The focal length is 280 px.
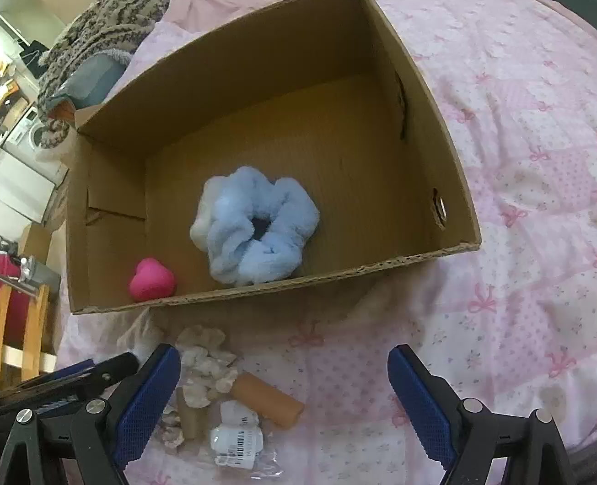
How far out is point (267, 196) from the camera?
210 mm

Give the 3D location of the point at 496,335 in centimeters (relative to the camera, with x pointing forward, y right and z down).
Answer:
(14.2, 12.9, 5.6)

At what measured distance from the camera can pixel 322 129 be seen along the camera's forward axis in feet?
0.752

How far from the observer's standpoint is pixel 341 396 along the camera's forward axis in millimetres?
162

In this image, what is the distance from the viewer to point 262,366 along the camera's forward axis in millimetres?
190

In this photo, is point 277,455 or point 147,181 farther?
point 147,181

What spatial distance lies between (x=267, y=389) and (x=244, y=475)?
0.071m

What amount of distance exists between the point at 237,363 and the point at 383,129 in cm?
22.1

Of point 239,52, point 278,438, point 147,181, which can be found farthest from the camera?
point 147,181

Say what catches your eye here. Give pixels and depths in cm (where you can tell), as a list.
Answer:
- bed (539, 182)
- pink heart (150, 280): 22.5 cm
- tan roll (268, 396): 16.8 cm
- box (425, 105): 11.6 cm
- small packet (238, 441): 15.3 cm
- blue scrunchie (258, 224)

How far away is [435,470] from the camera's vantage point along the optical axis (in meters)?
0.104

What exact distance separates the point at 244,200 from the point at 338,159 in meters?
0.084

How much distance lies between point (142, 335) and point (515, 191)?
1.240 ft

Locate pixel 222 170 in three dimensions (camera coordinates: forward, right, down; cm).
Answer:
(25.5, -7.2, -7.0)

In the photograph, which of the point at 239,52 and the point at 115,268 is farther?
the point at 115,268

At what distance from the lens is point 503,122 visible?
0.724 feet

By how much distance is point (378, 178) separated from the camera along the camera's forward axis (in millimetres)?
210

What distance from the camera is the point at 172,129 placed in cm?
25.9
